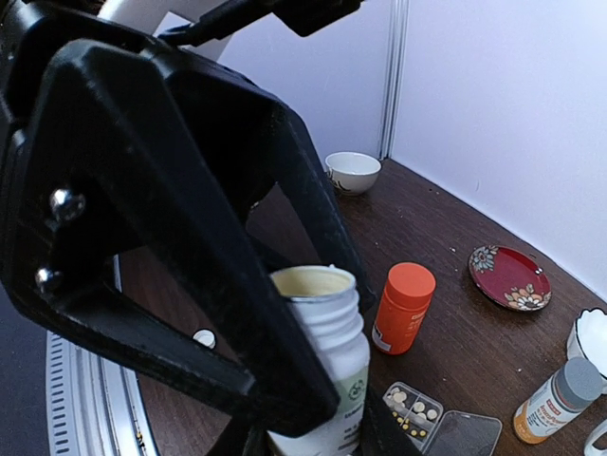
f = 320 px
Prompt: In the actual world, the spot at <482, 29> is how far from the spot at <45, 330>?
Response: 95.9 centimeters

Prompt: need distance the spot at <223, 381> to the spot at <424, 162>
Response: 82.8 centimeters

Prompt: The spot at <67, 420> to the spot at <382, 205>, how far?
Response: 64.0 centimeters

